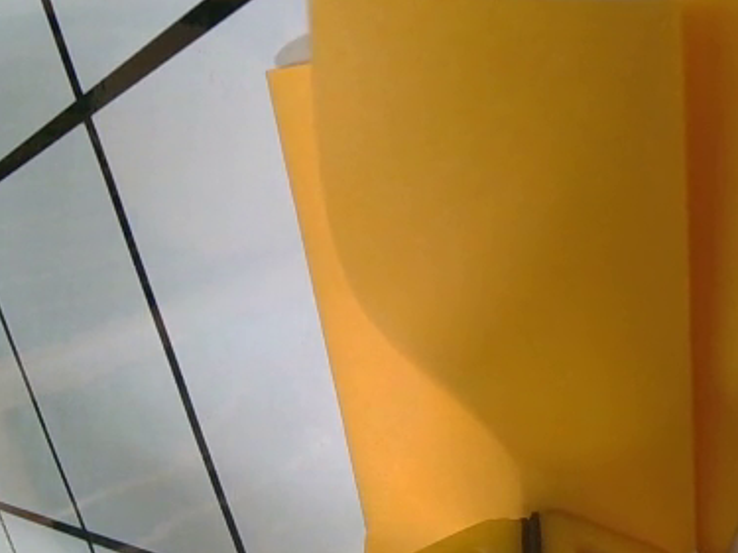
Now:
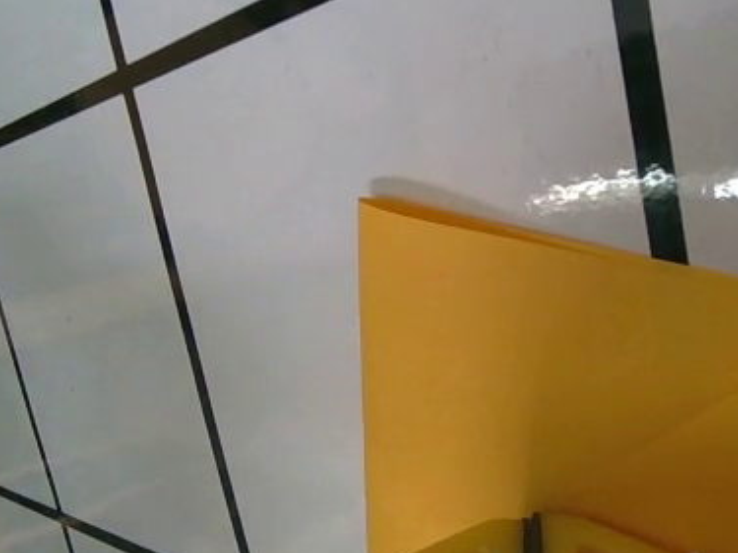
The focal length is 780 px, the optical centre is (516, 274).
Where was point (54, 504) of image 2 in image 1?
[79, 524]
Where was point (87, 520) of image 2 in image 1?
[107, 536]
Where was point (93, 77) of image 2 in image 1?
[57, 111]
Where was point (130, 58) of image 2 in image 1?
[85, 86]
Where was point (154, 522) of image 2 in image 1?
[163, 529]
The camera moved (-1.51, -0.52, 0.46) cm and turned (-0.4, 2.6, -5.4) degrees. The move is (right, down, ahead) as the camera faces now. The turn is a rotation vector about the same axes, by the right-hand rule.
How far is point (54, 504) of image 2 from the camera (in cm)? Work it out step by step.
Same point in image 1: (79, 524)
Lens distortion: small
Without the rotation = (79, 524) rotated by (0.4, -2.6, 5.4) degrees = (10, 480)
Shift in x = 10 - 54 = -44 px
Pixels from centre = 10 - 516 = -506 px
Depth = (focal length · move right - pixels from centre · move ahead) / shift = (780 · (-1.51) - (-506) · 0.46) / (-44) = (-1177.8 - (-232.76)) / (-44) = -945.04 / (-44) = 21.5 cm
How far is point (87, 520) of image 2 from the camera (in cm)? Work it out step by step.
Same point in image 1: (107, 536)
Lens distortion: small
Without the rotation = (107, 536) rotated by (0.4, -2.6, 5.4) degrees = (38, 494)
Shift in x = 38 - 87 = -49 px
Pixels from centre = 38 - 516 = -478 px
Depth = (focal length · move right - pixels from centre · move ahead) / shift = (780 · (-1.51) - (-478) · 0.46) / (-49) = (-1177.8 - (-219.88)) / (-49) = -957.92 / (-49) = 19.5 cm
